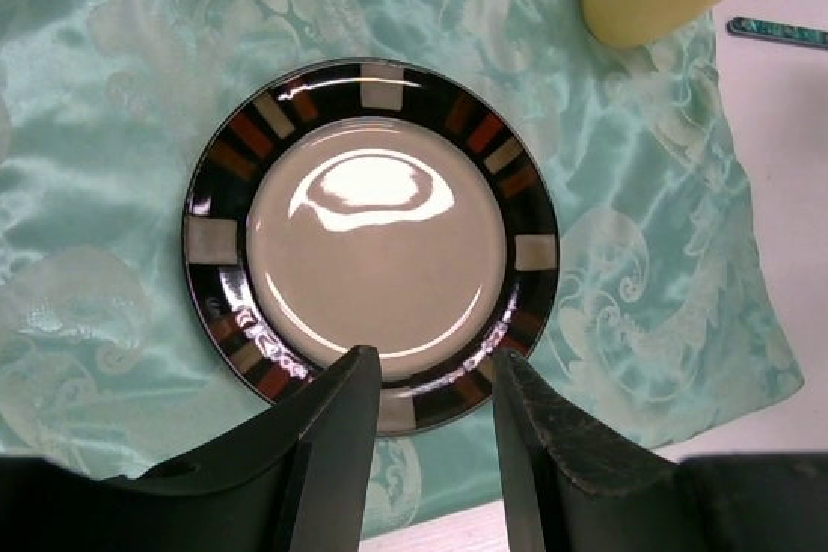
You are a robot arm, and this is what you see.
Question: Distance the end effector must still advance to draw level with the plate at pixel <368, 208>? Answer in centimetres.
Answer: Looks like 18.6cm.

Question: Approach-axis distance from fingertips to the cloth at pixel <121, 36>, please. Answer in centimetres.
Answer: 23.6cm ahead.

Question: Test item: indicate whether the cloth at pixel <121, 36> is located left or right of the gripper.
Answer: Left, no doubt.

Question: Relative to the hand, does the plate fall on the left or right?
Answer: Left, as far as I can tell.

